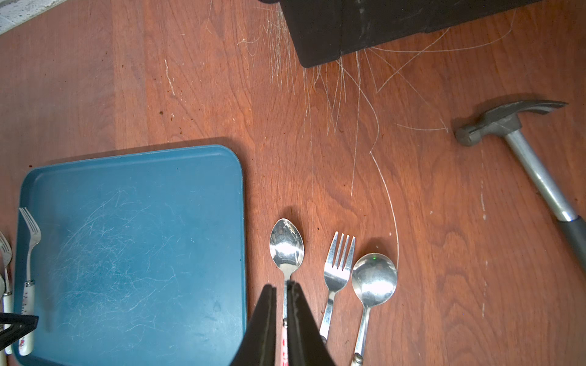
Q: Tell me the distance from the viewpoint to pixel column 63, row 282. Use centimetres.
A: 28.6 centimetres.
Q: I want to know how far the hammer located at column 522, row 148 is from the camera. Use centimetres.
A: 15.7 centimetres.
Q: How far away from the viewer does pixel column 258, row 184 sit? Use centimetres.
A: 22.5 centimetres.
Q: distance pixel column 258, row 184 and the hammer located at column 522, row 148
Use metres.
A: 0.224 metres.
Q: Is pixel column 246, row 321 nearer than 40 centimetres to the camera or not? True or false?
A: True.
